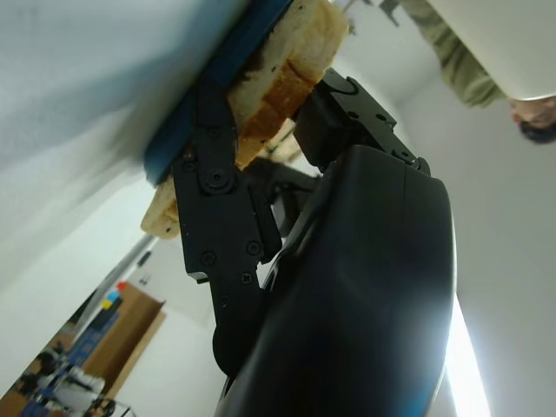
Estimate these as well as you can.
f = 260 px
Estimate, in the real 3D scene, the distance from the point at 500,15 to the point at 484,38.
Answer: 1.7 cm
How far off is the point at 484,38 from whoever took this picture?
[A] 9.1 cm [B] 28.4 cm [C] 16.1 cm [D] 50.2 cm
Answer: C
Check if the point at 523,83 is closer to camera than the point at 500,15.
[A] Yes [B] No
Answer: B
